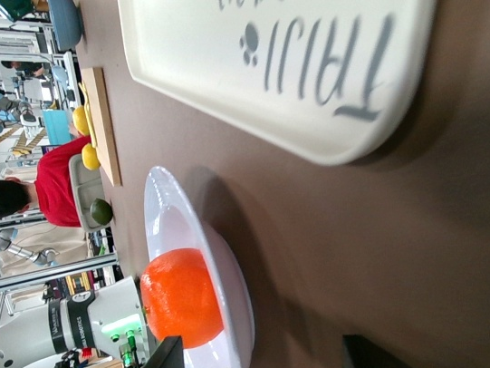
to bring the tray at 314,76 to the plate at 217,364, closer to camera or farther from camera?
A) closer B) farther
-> B
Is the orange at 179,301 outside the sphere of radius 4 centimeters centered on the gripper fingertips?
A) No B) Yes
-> B
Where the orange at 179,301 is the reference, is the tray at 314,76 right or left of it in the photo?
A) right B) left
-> A
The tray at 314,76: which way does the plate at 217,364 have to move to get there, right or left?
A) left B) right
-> B
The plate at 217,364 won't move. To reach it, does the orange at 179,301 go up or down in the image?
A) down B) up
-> A
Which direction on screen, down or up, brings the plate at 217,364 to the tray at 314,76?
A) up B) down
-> A
